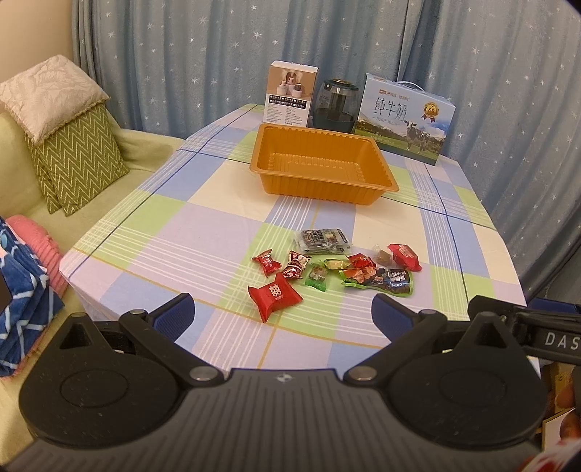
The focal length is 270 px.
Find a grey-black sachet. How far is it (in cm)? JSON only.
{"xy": [323, 240], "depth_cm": 40.4}
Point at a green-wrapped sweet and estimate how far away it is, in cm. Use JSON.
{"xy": [317, 276], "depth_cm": 36.2}
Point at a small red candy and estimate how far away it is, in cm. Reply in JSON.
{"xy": [267, 262], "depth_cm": 36.7}
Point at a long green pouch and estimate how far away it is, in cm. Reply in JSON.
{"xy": [380, 281], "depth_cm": 36.2}
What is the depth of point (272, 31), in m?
0.78
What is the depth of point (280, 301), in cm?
32.1
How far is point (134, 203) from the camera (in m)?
0.45
